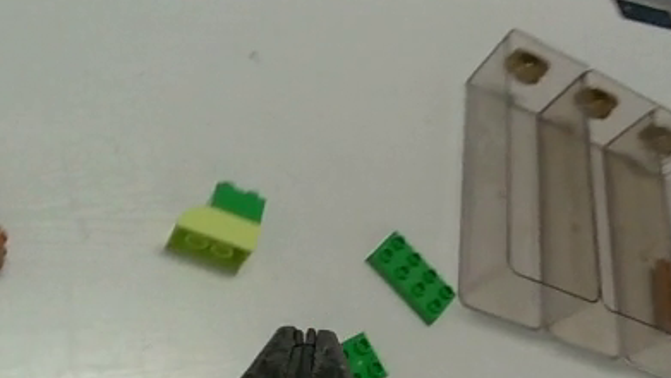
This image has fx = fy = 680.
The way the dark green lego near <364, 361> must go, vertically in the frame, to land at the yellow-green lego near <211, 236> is up.
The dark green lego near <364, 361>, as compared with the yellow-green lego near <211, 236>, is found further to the right in the image.
